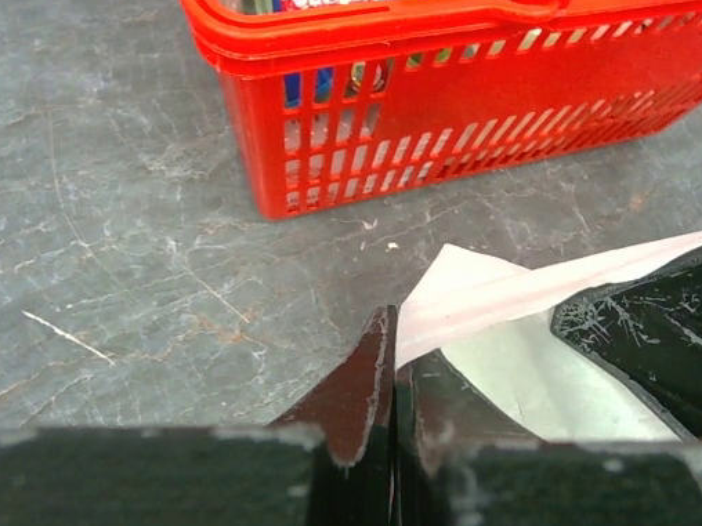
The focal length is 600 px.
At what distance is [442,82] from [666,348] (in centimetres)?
20.7

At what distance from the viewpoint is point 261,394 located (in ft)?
1.343

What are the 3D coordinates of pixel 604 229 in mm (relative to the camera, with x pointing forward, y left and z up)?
(495, -218, 28)

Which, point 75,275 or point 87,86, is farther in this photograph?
point 87,86

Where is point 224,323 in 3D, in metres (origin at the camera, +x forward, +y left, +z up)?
(0.423, 0.086, -0.042)

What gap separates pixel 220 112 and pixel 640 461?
0.487 m

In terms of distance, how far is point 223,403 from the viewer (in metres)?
0.404

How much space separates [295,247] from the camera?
1.480 ft

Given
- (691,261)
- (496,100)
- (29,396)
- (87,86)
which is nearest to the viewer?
(691,261)

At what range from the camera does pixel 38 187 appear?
0.442 meters

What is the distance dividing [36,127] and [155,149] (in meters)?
0.085

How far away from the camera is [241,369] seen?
41.4 centimetres

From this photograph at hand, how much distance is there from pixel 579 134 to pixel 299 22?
0.307 metres

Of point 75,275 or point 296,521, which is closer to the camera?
point 296,521

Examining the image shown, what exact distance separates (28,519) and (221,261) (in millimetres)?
414

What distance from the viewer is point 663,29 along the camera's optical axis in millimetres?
326

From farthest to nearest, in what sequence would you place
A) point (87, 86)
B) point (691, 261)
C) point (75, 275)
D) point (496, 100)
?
1. point (87, 86)
2. point (75, 275)
3. point (496, 100)
4. point (691, 261)

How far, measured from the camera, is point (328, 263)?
17.74 inches

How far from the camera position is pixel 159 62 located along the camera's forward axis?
0.495 meters

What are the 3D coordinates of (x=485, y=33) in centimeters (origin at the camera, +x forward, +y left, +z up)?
(25.5, -5.9, 10.1)

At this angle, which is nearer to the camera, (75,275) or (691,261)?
(691,261)

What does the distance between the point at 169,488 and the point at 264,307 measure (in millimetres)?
402

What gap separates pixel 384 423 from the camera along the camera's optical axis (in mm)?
82
